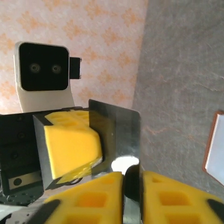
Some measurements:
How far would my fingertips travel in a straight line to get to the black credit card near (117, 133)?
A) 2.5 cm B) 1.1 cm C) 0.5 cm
A)

